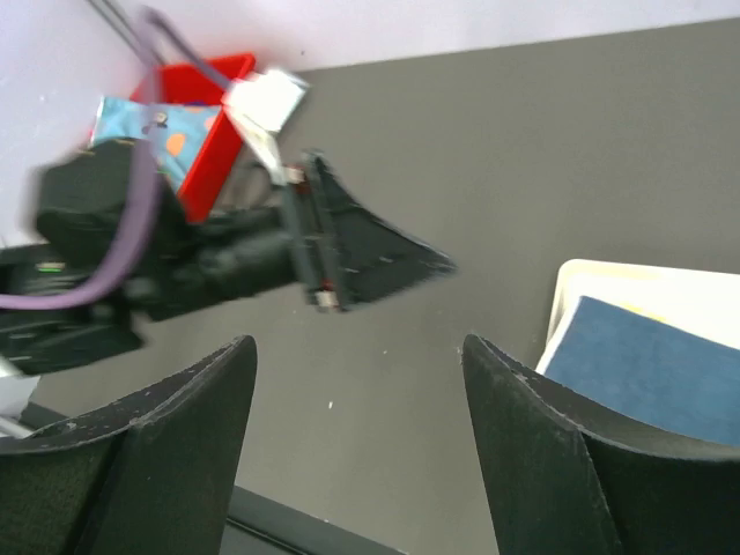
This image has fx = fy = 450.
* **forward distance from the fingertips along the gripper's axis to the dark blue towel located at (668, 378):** 9.6 centimetres
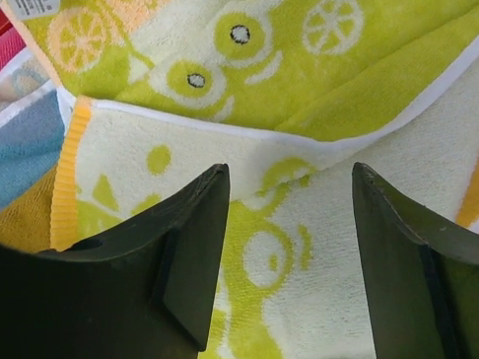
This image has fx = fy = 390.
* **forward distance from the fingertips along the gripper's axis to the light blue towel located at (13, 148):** 4.8 centimetres
